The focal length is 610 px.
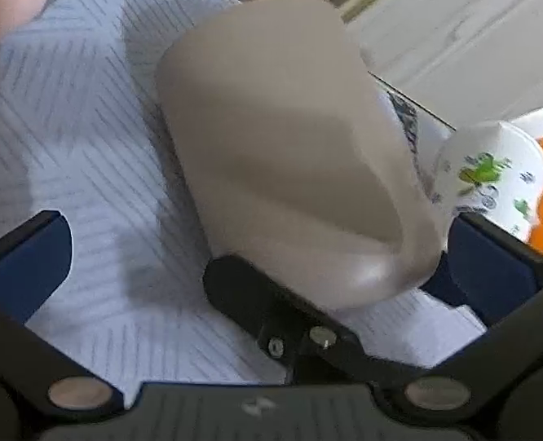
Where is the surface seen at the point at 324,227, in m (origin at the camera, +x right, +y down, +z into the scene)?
(0.015, 0.002, 0.176)

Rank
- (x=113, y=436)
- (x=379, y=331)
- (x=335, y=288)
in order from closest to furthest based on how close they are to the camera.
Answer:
(x=113, y=436), (x=335, y=288), (x=379, y=331)

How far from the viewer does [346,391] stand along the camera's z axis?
0.220ft

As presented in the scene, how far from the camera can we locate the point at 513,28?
0.564 metres

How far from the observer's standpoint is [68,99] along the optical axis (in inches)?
8.01

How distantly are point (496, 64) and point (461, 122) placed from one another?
102 millimetres

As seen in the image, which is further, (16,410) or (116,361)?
(116,361)

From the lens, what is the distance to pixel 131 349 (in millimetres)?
186

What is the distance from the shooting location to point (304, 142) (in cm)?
17.9

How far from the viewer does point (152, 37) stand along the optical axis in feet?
0.792

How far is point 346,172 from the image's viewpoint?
6.95 inches

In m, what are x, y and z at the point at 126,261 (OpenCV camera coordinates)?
(-0.047, 0.014, 0.197)

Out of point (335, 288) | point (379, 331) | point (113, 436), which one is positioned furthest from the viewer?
point (379, 331)

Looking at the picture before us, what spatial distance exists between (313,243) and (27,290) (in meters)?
0.084

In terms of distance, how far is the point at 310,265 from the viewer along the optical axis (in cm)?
17.4

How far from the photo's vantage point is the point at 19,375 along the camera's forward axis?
2.68 inches

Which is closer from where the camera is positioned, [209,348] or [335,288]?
[335,288]

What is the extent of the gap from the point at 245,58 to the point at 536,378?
14.5cm

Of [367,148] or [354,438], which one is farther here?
[367,148]

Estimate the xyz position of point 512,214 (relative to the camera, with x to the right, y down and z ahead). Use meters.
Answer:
(0.116, 0.001, 0.280)

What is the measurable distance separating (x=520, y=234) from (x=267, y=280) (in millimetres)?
167

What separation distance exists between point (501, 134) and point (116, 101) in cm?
19.7

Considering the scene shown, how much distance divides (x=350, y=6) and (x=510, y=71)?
8.03 inches
